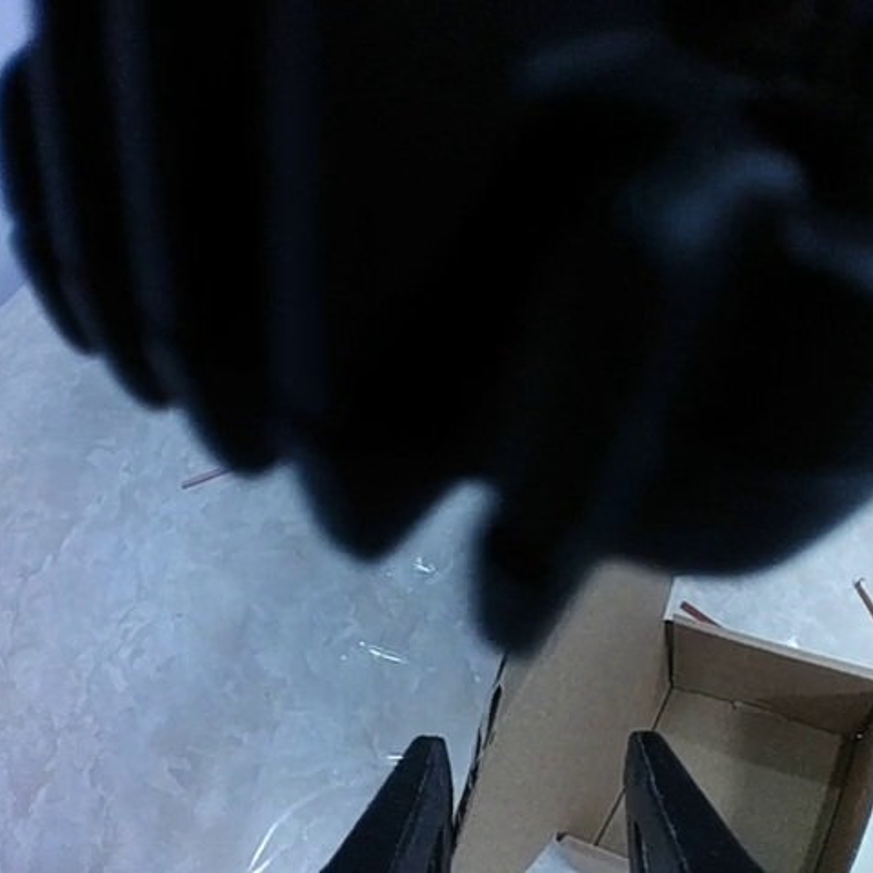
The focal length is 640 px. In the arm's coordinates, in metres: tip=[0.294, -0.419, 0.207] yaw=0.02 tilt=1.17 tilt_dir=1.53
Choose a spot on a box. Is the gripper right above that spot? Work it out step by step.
Box: pixel (773, 726)
Going straight down, the gripper lands at: (474, 844)
Offset right in the picture ~ 0.145 m
Offset up in the picture ~ 0.050 m
Picture right, in the arm's axes = (cos(yaw), sin(yaw)) = (cos(0.02), sin(0.02)) = (1.000, 0.020)
Picture up, in the arm's axes = (-sin(yaw), cos(yaw)) = (-0.020, 1.000)
Move = offset right * picture right + offset up * picture up = 0.145 * (1.000, 0.020) + 0.050 * (-0.020, 1.000) = (0.144, 0.053) m
Goal = tip + move = (0.294, -0.419) + (0.144, 0.053) = (0.438, -0.366) m
Distance to move = sqrt(0.144**2 + 0.053**2) = 0.153 m
Lined up (within 0.02 m)? 0.153 >= 0.02, so no
